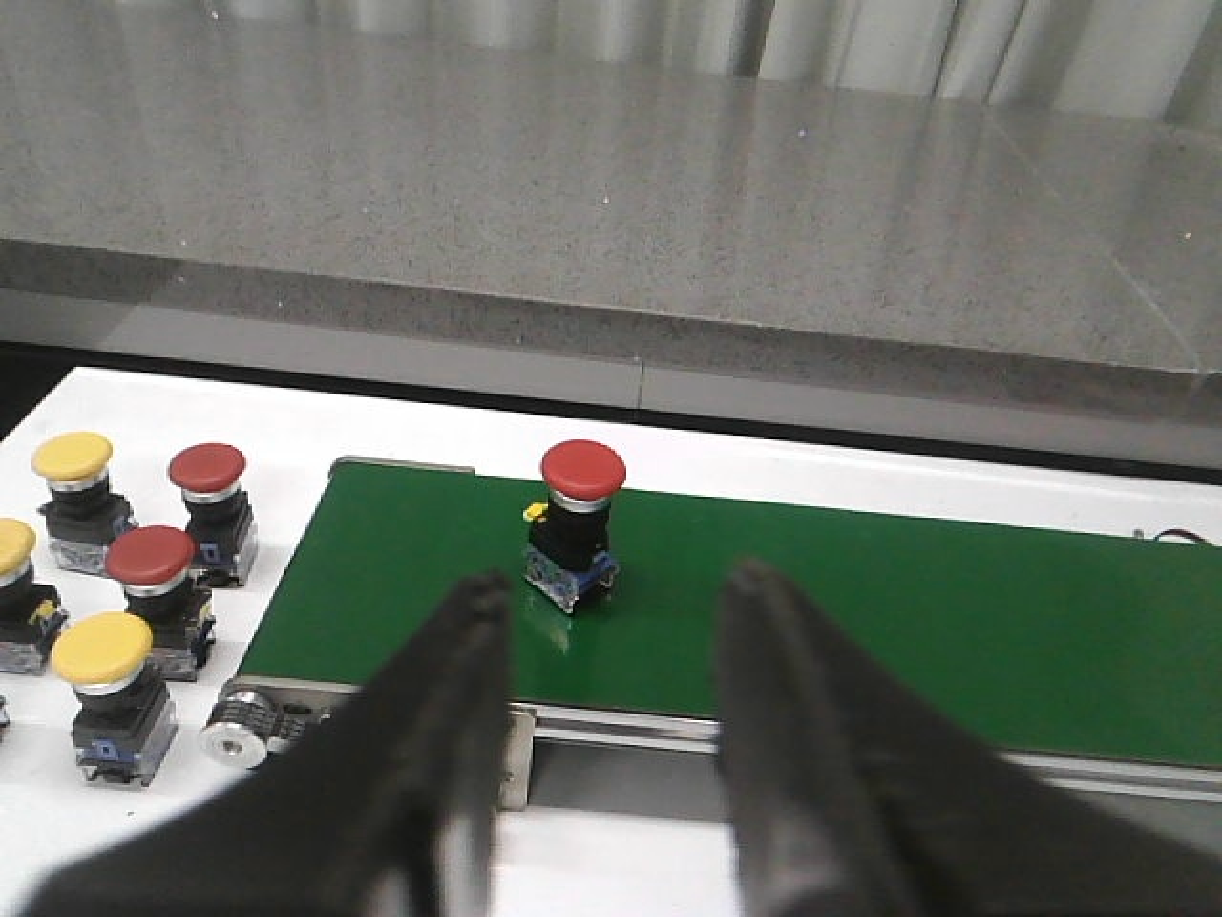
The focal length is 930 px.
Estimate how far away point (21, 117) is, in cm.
82.3
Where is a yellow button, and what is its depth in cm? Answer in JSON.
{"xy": [100, 650], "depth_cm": 38.9}
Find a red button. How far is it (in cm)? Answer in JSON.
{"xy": [583, 469], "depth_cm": 40.2}
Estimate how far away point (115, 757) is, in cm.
41.0
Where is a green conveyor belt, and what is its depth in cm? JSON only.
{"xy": [1058, 640], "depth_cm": 44.7}
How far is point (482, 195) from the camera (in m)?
0.774
